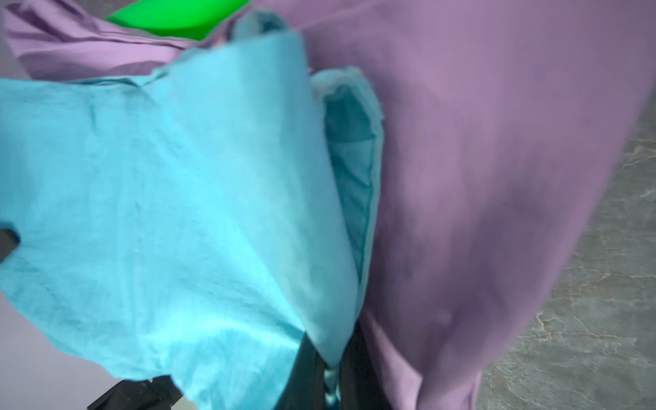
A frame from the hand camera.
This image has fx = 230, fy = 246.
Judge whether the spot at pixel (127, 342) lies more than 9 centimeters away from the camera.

Yes

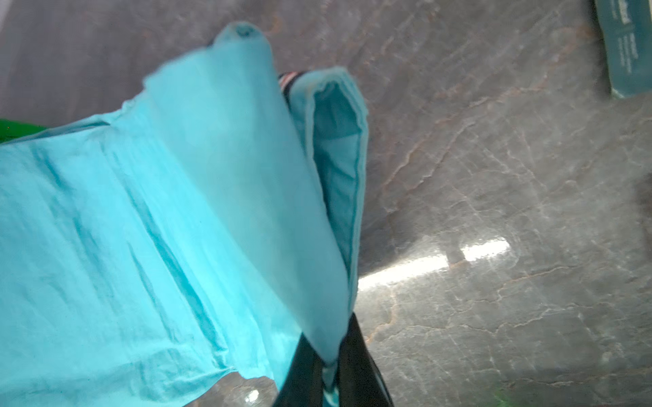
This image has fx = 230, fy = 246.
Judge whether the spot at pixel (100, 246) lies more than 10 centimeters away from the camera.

Yes

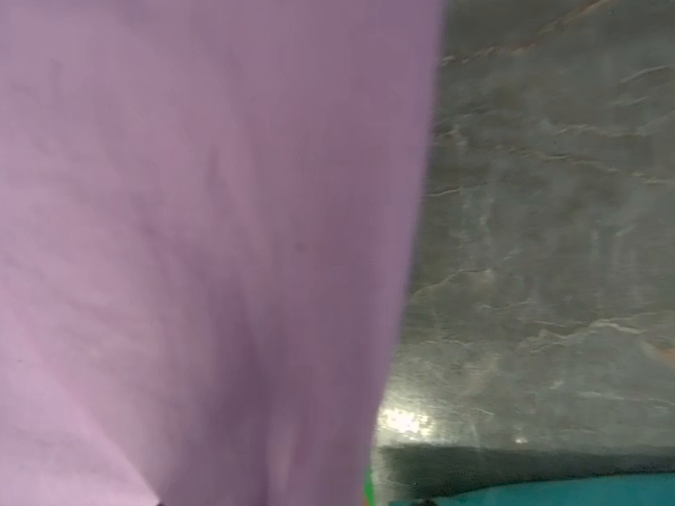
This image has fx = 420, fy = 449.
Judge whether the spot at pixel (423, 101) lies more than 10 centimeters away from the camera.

Yes

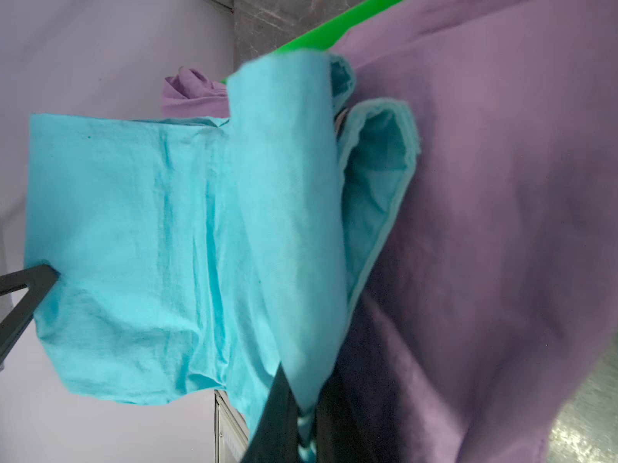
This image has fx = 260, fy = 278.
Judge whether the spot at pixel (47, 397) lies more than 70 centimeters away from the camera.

No

